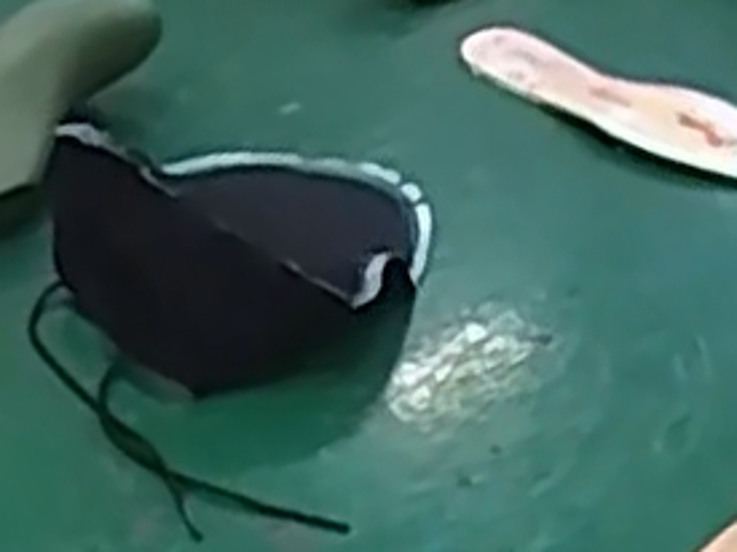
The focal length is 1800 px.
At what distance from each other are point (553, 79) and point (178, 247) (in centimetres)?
31.0

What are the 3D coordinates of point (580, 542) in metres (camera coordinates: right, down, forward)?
(0.089, 0.111, 0.753)

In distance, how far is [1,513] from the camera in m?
0.771

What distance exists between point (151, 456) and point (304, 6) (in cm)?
48.2

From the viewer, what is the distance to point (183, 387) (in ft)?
2.796

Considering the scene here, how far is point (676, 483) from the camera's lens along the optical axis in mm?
795

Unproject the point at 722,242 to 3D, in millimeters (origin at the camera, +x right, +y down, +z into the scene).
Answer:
(190, -18, 956)

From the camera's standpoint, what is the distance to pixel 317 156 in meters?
1.023

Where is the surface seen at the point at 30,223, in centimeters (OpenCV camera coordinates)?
(-17.6, -2.8, 94.6)

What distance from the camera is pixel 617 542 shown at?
2.470 feet

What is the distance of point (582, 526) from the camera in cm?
76.3

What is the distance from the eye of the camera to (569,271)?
0.940 meters

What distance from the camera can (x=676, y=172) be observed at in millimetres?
1014

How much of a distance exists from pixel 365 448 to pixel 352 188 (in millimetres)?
226

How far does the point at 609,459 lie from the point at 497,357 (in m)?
0.096

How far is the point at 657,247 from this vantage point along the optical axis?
0.951 metres

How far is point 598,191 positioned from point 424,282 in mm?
137
